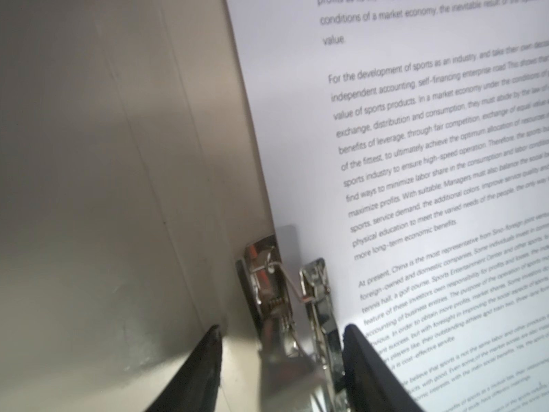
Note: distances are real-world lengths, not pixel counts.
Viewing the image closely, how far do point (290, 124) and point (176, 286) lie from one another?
0.247 feet

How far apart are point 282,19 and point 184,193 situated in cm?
7.1

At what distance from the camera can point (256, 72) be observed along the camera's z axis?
0.284 feet

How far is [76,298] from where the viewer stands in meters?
0.088

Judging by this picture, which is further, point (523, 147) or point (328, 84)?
point (523, 147)

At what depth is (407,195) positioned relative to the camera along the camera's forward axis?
0.351 ft

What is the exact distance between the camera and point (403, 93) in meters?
0.098

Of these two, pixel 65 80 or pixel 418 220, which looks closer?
pixel 65 80

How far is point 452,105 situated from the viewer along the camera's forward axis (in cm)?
10.4

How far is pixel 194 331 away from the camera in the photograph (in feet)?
0.321

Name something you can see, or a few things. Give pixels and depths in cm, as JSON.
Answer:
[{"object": "metal clip", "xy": [291, 303], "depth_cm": 9.9}]

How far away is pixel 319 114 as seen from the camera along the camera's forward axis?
0.305 ft

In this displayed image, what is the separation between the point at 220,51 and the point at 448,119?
103 millimetres

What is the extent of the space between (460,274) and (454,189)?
4.4 centimetres

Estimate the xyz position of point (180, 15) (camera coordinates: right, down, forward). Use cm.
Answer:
(-3.2, -6.1, 8.0)

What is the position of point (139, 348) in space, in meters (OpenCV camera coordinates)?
(-0.054, 0.054, 0.095)

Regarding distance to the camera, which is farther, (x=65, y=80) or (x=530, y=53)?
(x=530, y=53)

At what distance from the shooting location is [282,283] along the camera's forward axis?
9.8cm
